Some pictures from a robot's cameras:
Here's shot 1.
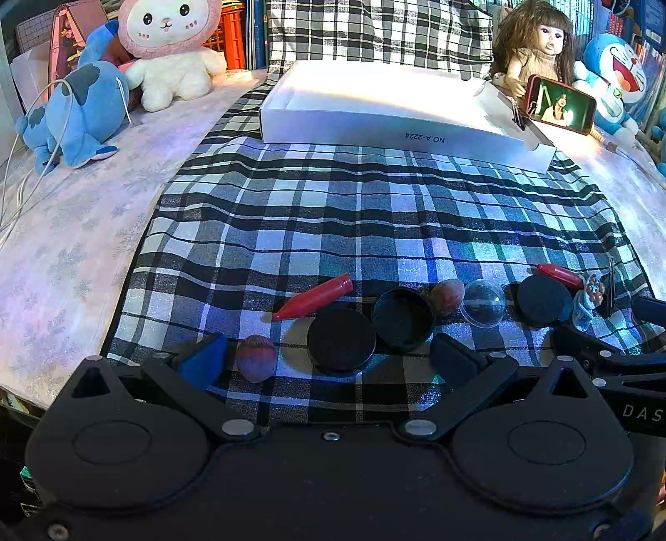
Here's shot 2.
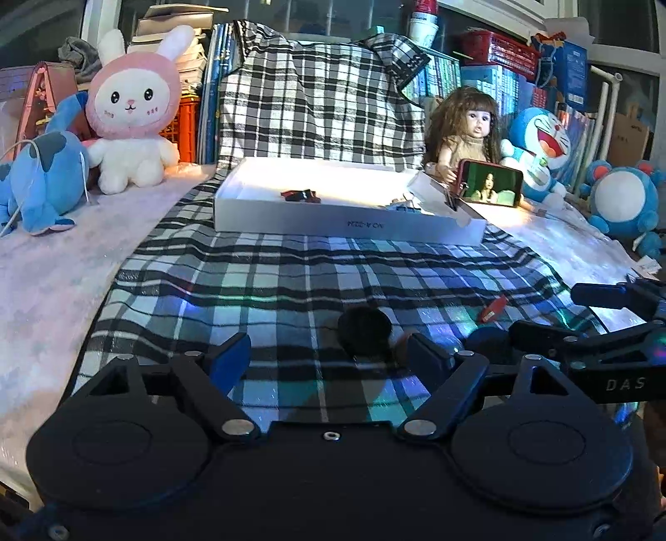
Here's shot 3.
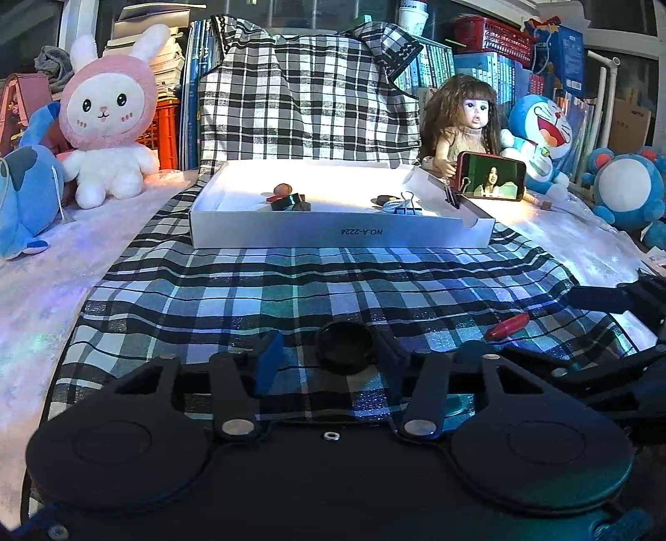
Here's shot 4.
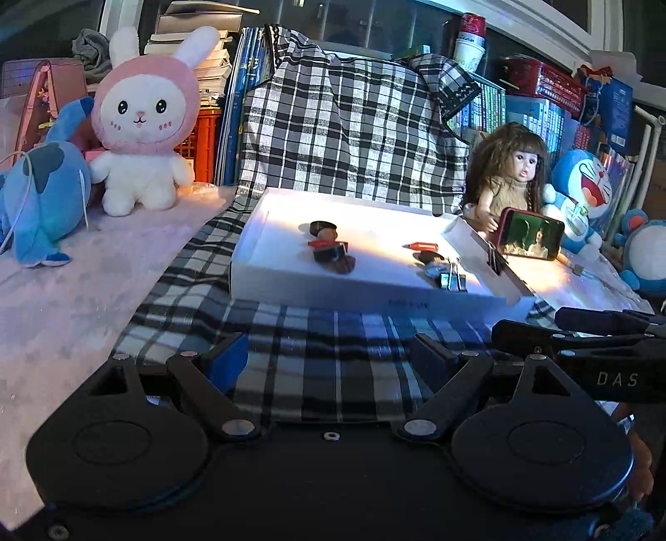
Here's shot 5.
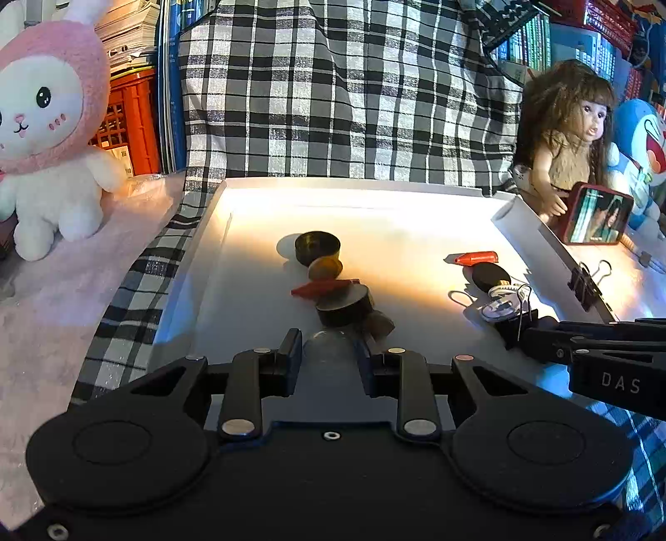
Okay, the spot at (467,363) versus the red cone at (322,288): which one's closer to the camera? The spot at (467,363).
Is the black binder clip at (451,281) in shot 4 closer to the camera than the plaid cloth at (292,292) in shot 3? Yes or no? No.
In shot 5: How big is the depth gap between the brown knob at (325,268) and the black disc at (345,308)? About 35 mm.
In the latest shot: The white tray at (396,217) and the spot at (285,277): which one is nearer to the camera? The spot at (285,277).
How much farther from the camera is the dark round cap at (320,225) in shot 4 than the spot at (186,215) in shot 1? 182 mm.
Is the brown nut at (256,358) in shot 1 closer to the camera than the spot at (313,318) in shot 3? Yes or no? Yes.
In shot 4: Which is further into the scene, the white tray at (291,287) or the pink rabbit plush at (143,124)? The pink rabbit plush.
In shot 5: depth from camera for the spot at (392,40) About 270 mm.
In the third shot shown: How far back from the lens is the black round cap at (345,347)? About 164 mm.
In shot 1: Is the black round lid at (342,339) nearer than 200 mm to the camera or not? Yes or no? Yes.
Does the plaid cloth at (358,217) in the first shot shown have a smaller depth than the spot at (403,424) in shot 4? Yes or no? No.
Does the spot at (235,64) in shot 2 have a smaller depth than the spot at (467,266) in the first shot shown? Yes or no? No.
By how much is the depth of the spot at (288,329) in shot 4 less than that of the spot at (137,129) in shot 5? 57 mm.
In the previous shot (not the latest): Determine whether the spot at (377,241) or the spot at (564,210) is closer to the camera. The spot at (377,241).
